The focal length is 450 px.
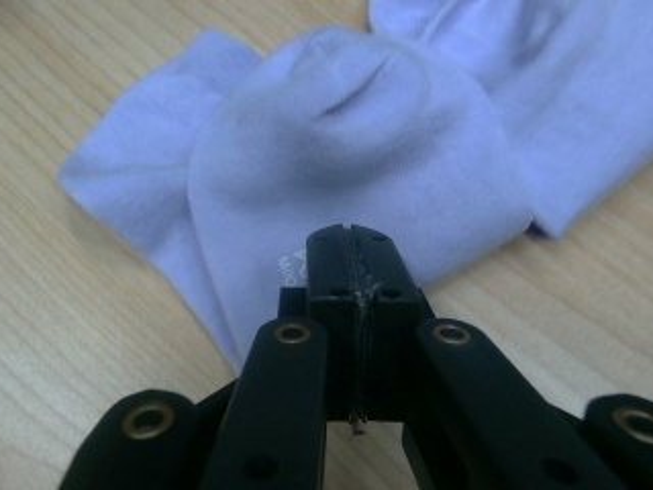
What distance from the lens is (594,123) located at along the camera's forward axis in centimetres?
11.9

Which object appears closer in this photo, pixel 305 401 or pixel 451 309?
pixel 305 401

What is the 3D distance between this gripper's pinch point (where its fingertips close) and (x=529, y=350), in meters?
0.054

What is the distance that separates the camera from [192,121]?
0.404 feet

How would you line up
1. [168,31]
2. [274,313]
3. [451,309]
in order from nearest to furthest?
[274,313]
[451,309]
[168,31]

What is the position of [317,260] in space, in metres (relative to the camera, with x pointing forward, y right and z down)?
(0.086, -0.002, 0.003)

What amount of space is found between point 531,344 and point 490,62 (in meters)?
0.081

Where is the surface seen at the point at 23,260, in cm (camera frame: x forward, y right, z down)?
(11.1, -7.9, 0.4)

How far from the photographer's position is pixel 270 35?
148mm

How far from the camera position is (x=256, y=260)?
0.097 metres

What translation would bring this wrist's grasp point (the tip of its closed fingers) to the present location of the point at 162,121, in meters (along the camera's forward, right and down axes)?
(0.010, -0.049, -0.041)

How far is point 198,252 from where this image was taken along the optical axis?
0.099 meters

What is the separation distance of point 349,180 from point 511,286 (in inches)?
2.29

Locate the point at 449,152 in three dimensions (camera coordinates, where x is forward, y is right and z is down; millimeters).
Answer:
(97, 26, -20)

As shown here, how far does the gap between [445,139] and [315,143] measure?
0.028 m

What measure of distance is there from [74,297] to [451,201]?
3.73 inches

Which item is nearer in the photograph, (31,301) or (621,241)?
(31,301)

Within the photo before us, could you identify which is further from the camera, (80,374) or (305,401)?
(80,374)

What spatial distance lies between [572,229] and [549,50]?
0.050 metres

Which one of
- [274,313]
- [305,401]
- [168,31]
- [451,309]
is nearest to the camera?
[305,401]

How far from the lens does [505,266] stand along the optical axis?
125mm

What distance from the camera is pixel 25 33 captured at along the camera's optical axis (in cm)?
13.9

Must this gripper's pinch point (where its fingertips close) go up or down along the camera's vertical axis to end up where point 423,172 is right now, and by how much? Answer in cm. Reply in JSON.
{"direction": "up", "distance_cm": 2.2}

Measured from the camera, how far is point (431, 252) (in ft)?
0.324

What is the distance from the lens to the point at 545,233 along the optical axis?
0.429ft

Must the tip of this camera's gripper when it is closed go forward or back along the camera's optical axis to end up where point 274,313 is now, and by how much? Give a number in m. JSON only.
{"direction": "back", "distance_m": 0.018}
